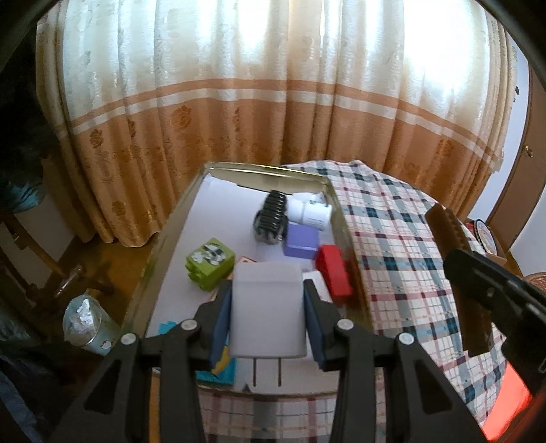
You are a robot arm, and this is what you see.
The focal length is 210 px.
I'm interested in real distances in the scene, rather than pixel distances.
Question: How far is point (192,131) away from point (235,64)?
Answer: 0.267 m

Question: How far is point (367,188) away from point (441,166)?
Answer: 0.591 m

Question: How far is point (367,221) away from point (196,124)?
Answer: 0.584 m

